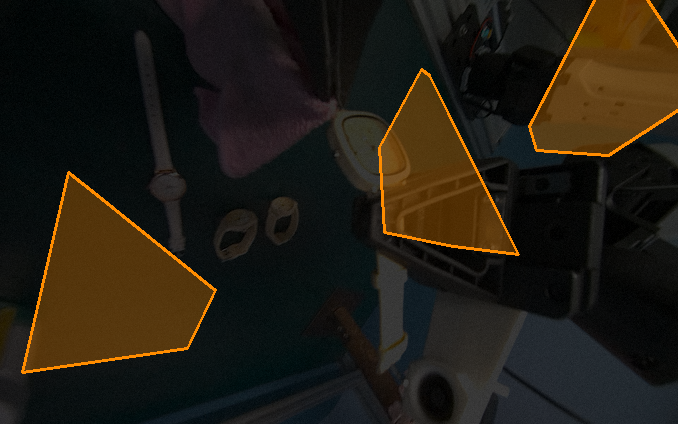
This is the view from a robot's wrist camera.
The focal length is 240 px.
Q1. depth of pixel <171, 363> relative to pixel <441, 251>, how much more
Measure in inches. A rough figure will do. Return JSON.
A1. {"result_in": 11}

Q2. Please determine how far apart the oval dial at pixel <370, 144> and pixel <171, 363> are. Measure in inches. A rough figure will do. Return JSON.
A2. {"result_in": 19}

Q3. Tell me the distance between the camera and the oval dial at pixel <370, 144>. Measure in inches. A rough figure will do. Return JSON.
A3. {"result_in": 4}

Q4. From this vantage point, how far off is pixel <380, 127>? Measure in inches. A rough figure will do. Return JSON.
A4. {"result_in": 4}

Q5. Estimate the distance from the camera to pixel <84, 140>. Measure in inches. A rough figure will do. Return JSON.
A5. {"result_in": 8}

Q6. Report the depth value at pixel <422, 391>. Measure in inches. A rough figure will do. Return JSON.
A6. {"result_in": 5}

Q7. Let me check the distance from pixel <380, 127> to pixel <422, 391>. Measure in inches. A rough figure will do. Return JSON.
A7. {"result_in": 5}

